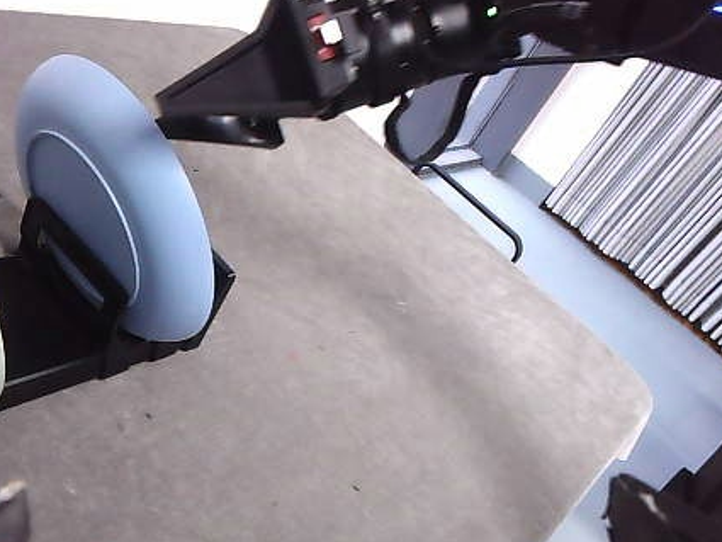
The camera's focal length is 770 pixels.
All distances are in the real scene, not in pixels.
The estimated distance from pixel (22, 264) to pixel (51, 45) is 39 cm.
The depth gap between pixel (709, 490) and the farther pixel (313, 371) is 18 cm.
The 3D distance between pixel (581, 430) and pixel (709, 490) comes to 33 cm.
In camera coordinates, pixel (581, 430) has a depth of 81 cm.
